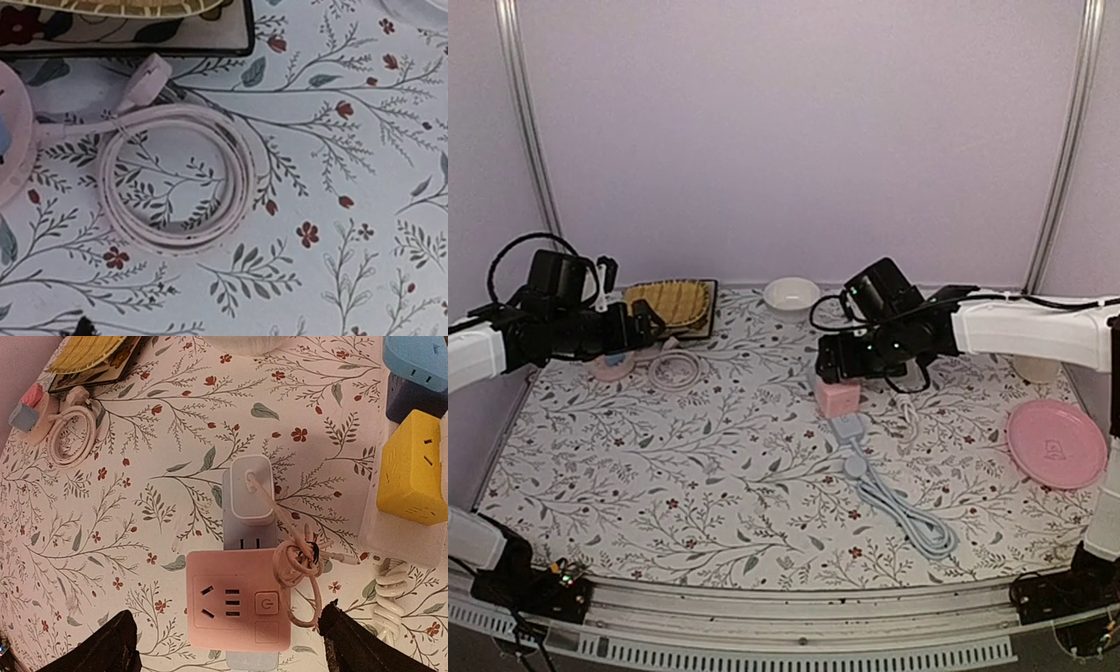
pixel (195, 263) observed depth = 285 millimetres.
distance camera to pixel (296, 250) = 303 millimetres.
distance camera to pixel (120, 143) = 278 millimetres.
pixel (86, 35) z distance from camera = 297 millimetres.
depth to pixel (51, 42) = 289 millimetres.
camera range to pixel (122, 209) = 270 millimetres.
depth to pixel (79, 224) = 276 millimetres.
